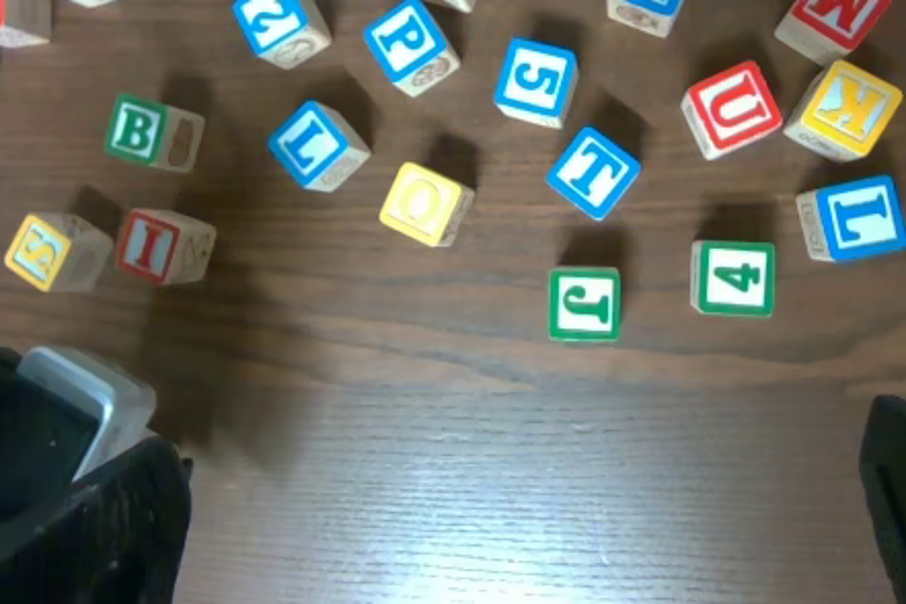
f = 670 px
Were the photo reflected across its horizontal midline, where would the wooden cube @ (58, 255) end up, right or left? Left
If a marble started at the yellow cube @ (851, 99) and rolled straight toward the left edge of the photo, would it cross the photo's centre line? Yes
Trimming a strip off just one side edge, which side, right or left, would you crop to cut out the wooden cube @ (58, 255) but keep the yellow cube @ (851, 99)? Left
